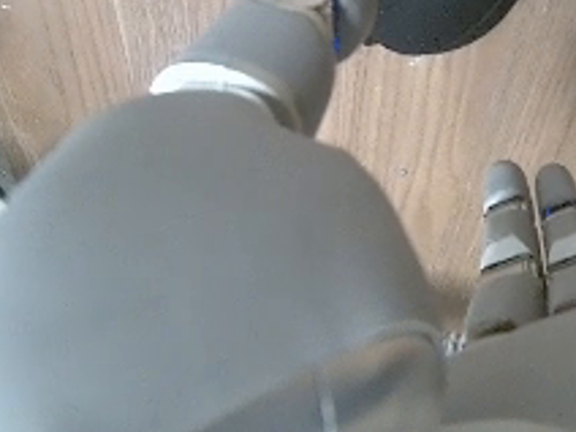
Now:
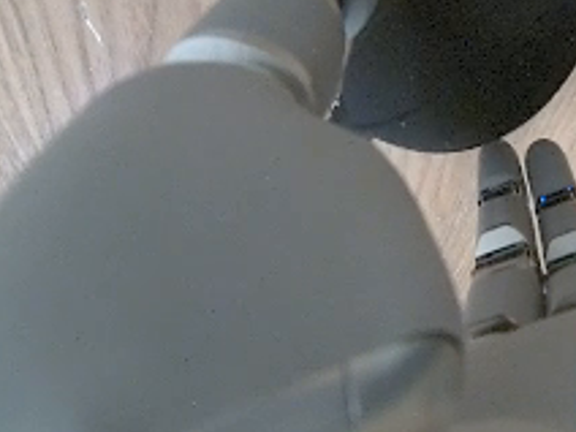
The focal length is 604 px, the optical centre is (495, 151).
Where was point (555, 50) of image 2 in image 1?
out of view
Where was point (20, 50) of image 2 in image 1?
out of view
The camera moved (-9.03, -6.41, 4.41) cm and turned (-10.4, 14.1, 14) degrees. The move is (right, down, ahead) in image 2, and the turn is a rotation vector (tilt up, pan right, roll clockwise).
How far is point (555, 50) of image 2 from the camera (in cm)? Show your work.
Same point in image 1: out of view, so can't triangulate
Estimated depth ≈ 16.2 cm
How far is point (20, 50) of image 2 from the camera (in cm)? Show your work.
Same point in image 1: out of view, so can't triangulate
Estimated depth ≈ 17.3 cm
